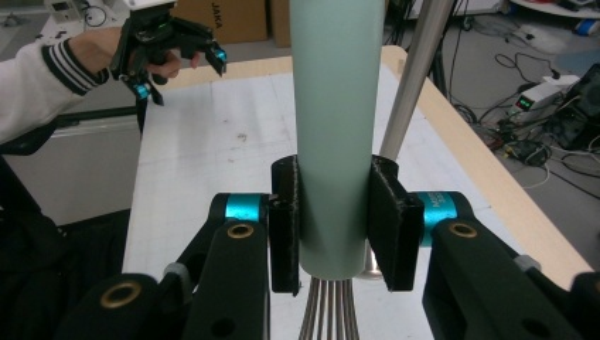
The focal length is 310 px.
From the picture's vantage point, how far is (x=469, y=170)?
490 millimetres

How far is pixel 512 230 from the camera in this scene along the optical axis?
0.419 meters

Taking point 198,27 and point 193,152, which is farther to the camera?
point 193,152

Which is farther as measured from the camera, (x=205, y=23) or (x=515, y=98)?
(x=205, y=23)

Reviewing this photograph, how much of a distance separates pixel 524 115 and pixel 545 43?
39.61 inches

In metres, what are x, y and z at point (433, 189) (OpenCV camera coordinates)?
(0.200, 0.029, 0.460)

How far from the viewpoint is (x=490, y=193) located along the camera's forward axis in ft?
1.510

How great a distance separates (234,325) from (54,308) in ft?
1.752

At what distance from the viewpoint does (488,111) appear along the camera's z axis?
159.1cm

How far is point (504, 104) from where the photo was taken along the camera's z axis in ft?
5.367

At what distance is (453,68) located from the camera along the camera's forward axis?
1845mm

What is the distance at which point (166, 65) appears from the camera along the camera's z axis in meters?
0.468

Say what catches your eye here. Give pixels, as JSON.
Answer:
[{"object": "matte cylindrical handle", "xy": [337, 128]}]

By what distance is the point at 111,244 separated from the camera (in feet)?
1.773

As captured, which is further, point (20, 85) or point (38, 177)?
point (38, 177)

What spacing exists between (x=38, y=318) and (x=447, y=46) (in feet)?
7.613

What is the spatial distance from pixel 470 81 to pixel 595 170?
73.8cm

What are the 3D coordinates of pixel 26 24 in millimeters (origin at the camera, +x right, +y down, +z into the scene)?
(-1926, -1018, 2156)
